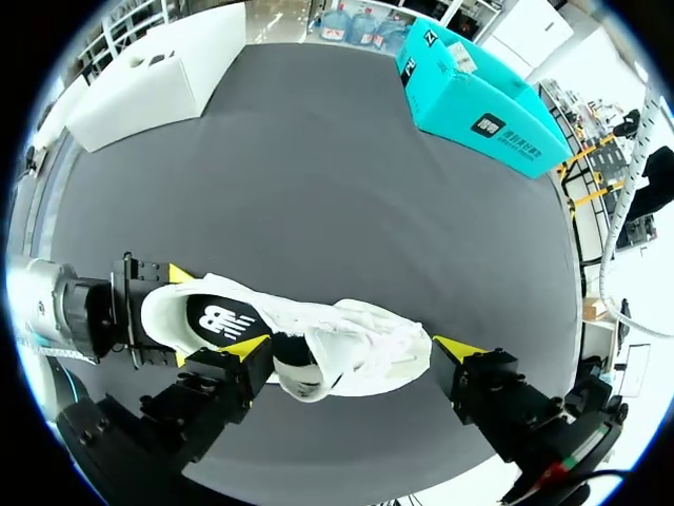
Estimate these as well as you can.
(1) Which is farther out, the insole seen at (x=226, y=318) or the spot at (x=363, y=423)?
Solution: The spot at (x=363, y=423) is deeper.
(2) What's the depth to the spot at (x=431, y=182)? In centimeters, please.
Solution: Maybe 32.6 cm.
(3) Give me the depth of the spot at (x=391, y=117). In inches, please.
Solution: 13.2 in.
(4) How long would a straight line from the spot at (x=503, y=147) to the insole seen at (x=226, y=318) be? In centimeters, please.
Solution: roughly 56.1 cm
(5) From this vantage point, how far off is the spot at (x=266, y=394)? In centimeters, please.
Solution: About 22.0 cm from the camera.
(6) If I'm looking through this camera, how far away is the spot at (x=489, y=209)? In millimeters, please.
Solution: Roughly 352 mm.
